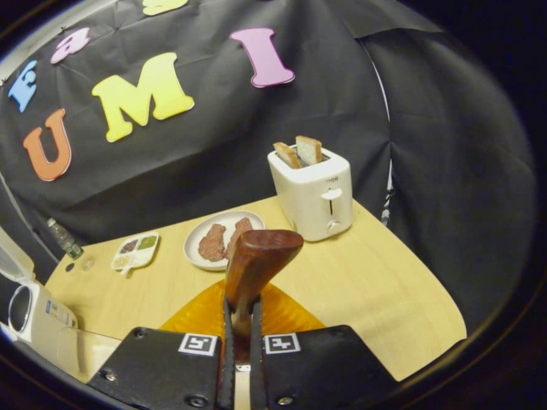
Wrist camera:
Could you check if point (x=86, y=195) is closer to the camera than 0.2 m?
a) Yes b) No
b
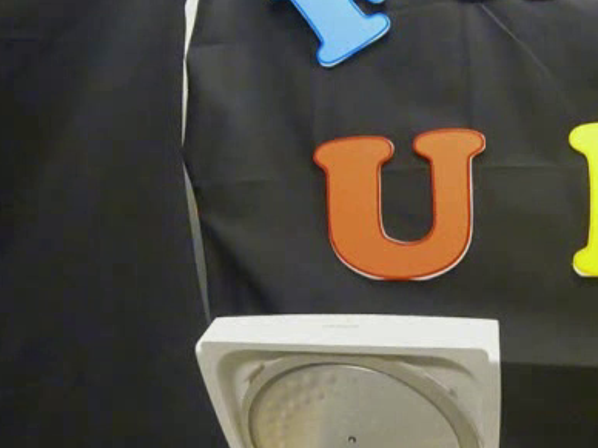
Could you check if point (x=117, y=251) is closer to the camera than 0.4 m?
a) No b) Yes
a
